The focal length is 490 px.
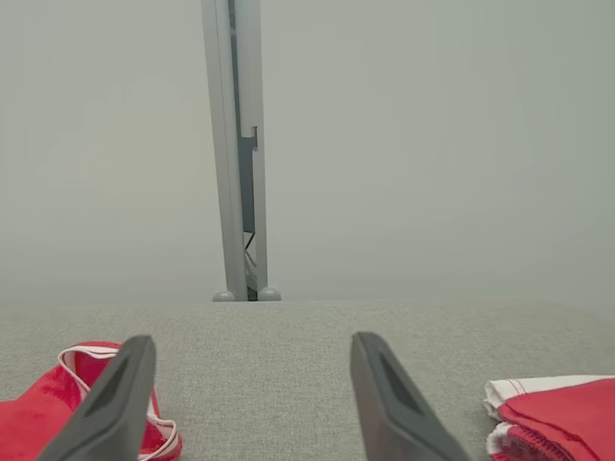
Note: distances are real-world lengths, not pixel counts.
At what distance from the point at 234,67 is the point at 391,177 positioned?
0.275 metres

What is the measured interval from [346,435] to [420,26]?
1.863 feet

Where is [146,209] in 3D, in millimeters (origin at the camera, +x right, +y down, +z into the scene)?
(-253, -33, 747)

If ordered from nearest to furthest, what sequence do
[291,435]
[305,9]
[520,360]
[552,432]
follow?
[552,432]
[291,435]
[520,360]
[305,9]

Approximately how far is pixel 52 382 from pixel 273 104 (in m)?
0.537

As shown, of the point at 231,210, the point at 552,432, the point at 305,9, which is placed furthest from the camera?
the point at 231,210

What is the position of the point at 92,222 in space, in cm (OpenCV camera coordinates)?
(-34.1, -1.5, 74.3)

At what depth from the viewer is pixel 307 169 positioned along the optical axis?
75.3 cm

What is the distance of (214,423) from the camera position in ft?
1.019

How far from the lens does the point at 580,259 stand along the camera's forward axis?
0.831 meters

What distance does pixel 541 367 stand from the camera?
403 millimetres

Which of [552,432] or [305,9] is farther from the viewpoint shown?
[305,9]

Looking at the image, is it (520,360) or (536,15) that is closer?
(520,360)

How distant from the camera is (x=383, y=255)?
2.650 feet

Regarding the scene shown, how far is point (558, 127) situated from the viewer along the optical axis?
0.755m

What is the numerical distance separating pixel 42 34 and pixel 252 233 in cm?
40.1

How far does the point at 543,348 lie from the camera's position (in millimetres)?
433

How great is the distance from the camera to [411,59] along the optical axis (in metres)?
0.711

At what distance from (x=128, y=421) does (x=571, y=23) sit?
2.592ft

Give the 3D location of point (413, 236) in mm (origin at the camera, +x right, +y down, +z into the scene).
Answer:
(163, 12, 800)

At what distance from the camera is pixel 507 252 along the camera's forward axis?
2.682 feet

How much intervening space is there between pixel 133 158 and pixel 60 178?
11.8 centimetres

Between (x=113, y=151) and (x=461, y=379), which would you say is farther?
(x=113, y=151)
